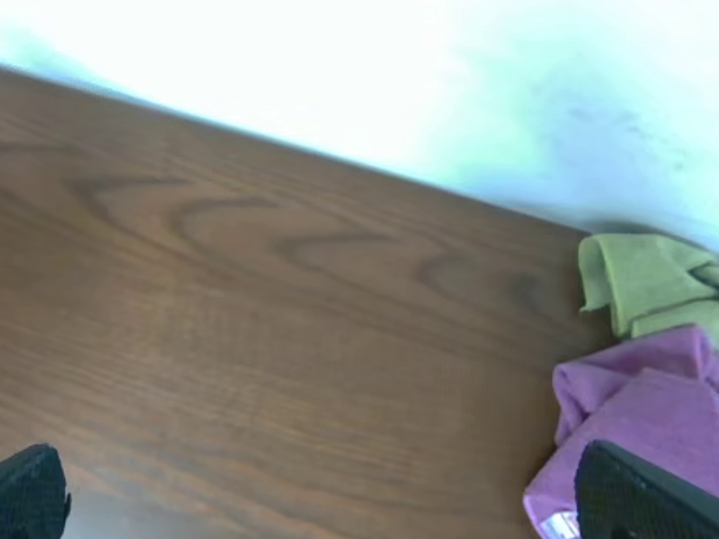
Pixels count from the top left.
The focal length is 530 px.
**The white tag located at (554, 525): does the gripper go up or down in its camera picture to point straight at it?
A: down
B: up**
A

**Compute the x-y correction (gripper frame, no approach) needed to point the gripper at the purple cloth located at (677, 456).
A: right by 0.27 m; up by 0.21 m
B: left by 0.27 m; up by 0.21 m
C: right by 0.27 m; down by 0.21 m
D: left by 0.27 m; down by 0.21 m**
C

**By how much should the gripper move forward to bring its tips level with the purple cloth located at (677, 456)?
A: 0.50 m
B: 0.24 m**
B

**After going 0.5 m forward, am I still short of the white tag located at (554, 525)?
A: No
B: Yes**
A

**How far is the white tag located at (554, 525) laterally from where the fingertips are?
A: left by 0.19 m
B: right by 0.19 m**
B

